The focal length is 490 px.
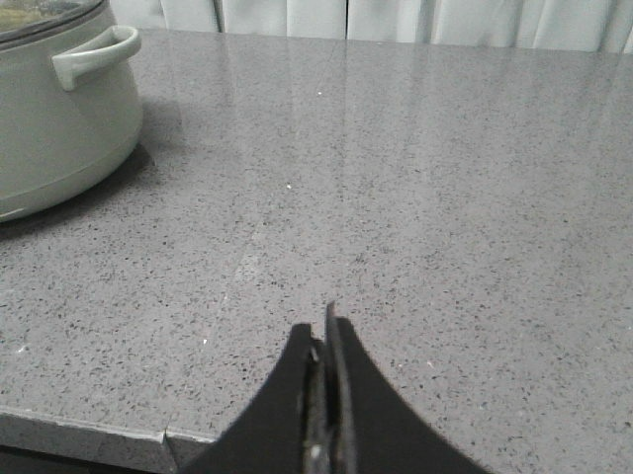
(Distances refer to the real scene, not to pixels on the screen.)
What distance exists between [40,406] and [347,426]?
0.808 feet

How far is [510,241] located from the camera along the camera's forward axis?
36.4 centimetres

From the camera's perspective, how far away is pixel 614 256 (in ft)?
1.15

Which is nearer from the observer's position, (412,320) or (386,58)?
(412,320)

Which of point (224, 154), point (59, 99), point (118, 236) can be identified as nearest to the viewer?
point (59, 99)

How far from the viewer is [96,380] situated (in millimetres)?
271

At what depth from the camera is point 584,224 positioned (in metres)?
0.38

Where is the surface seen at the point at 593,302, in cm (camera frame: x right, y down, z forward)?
(18.0, 5.0, 31.6)

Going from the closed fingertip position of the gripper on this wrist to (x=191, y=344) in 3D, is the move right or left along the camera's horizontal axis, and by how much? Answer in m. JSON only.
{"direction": "left", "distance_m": 0.075}

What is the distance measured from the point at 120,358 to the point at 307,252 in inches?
5.56

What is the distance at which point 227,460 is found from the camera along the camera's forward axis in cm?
6.4

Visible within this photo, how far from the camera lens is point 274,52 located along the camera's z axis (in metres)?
0.69

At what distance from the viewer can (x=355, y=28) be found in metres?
0.73

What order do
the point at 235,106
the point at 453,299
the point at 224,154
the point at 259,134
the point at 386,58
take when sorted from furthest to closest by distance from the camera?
the point at 386,58 → the point at 235,106 → the point at 259,134 → the point at 224,154 → the point at 453,299

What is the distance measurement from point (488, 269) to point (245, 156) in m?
0.24

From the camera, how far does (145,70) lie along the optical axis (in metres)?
0.64

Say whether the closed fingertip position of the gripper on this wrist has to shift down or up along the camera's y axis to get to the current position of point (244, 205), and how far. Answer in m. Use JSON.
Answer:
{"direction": "up", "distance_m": 0.048}

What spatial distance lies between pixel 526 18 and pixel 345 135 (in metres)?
0.38

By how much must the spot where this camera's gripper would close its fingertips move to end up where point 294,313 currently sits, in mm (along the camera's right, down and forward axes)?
(-15, 24, 192)

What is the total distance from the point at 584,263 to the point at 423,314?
130mm

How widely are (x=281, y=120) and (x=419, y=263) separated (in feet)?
0.82

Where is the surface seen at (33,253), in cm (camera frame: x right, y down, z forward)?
(-20.2, 2.0, 35.5)

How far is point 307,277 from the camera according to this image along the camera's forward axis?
33.4cm

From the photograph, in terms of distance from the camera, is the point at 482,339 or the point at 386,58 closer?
the point at 482,339

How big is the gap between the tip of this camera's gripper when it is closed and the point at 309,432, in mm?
46

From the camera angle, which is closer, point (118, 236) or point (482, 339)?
point (482, 339)

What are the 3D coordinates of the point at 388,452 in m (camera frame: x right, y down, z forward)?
(0.010, 0.030, 0.065)
